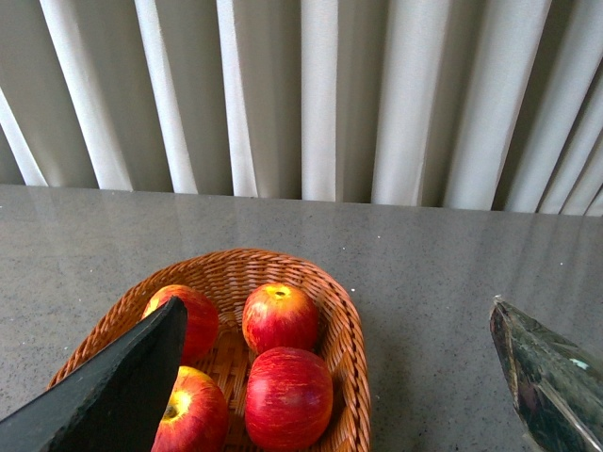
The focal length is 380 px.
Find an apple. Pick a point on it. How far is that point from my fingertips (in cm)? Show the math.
Where the fingertips would meet: pixel (334, 311), depth ≈ 10.2 cm
Apple: pixel (289, 383), depth ≈ 25.8 cm
Forward = object depth − fingertip depth = 25.8 − 10.2 = 15.6 cm
Right of the fingertips ≈ -1.7 cm
Down from the fingertips ≈ 8.3 cm
Straight-line distance = √(forward² + right² + down²) = √(15.6² + (-1.7)² + 8.3²) = 17.8 cm
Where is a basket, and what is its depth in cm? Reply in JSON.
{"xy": [227, 275], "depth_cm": 43.1}
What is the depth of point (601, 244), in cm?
57.9
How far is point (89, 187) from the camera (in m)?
0.780
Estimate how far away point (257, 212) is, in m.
0.670
